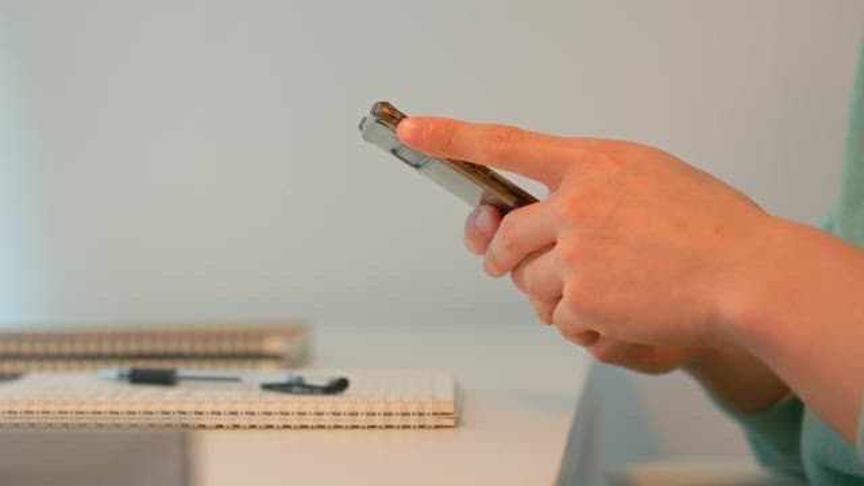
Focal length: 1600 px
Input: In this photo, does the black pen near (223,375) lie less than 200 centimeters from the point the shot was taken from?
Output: Yes.
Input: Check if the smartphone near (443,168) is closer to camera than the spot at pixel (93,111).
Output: Yes.
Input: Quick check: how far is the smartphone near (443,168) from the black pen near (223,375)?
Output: 202 millimeters.
